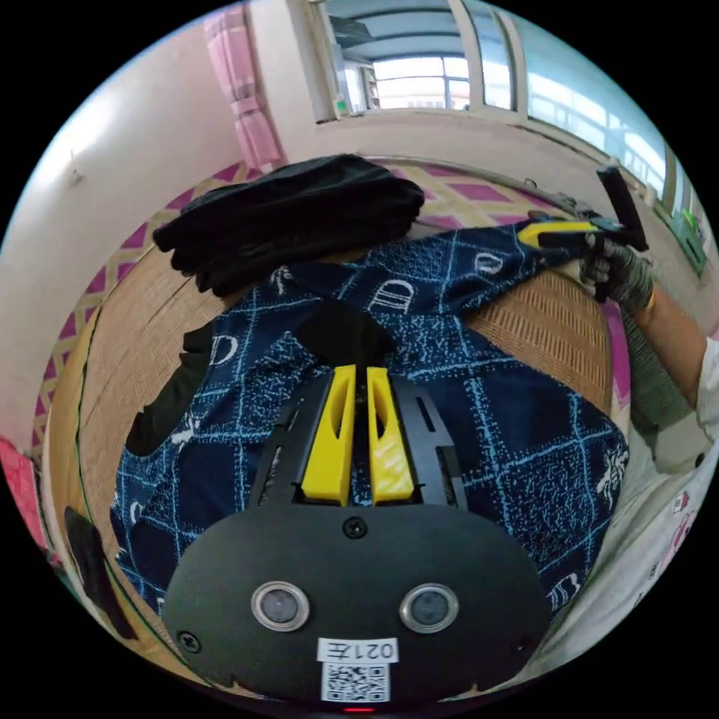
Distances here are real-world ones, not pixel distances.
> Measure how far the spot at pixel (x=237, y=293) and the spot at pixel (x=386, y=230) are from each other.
211 millimetres
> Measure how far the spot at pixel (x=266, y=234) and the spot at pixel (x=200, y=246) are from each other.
83 millimetres
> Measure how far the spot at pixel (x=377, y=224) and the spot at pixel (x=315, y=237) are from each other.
78 millimetres
